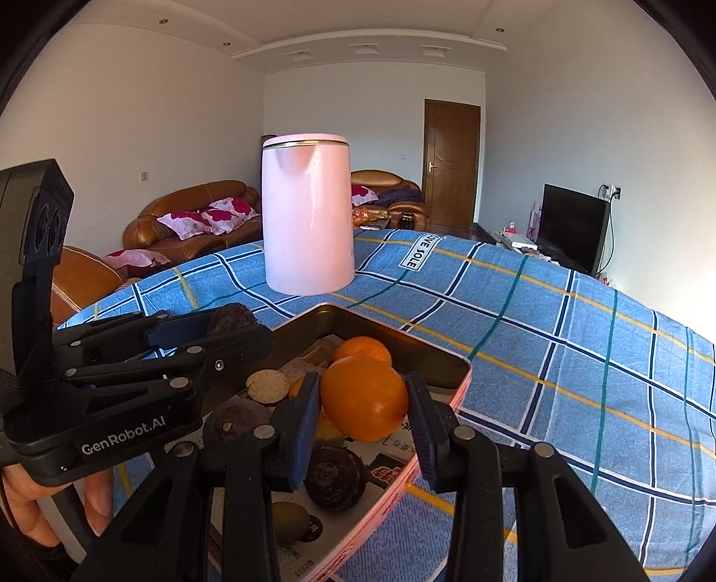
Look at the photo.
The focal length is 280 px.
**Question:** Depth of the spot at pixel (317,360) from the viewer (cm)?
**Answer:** Roughly 25.0 centimeters.

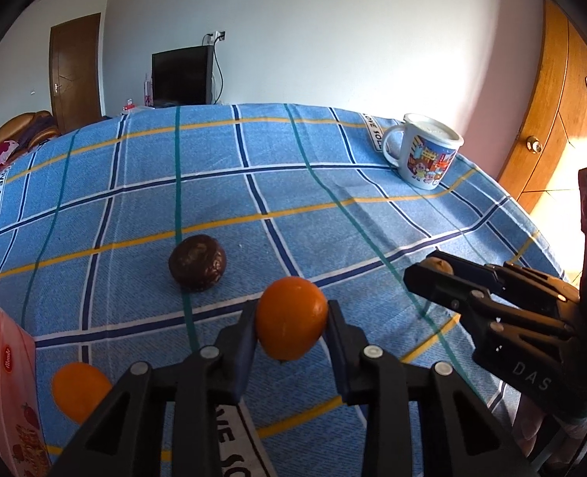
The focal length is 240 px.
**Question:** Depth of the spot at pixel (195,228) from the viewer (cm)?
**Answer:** Roughly 18.6 centimeters.

